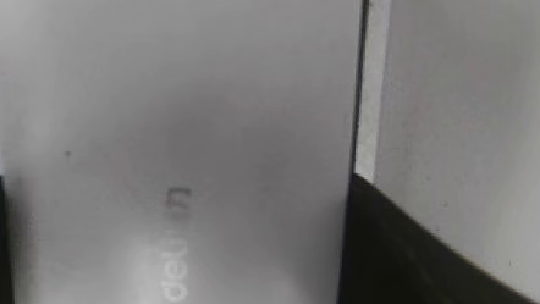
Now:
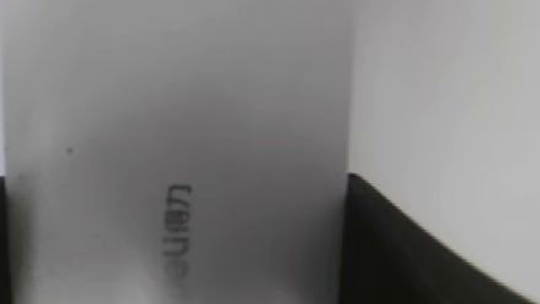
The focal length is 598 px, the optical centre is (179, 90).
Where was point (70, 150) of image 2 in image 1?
moved
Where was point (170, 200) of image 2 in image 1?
moved
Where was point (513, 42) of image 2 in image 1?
out of view
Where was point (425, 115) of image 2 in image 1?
out of view
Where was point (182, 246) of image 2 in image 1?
moved
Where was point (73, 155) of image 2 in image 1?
moved
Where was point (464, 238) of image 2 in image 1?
out of view
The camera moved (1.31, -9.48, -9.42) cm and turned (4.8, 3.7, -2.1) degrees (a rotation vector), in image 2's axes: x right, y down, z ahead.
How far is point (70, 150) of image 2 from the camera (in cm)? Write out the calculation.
In image 1: it moved, so can't triangulate
Depth by eye: about 10.1 cm
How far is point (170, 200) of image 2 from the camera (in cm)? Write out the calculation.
In image 1: it moved, so can't triangulate
Depth by eye: about 10.2 cm
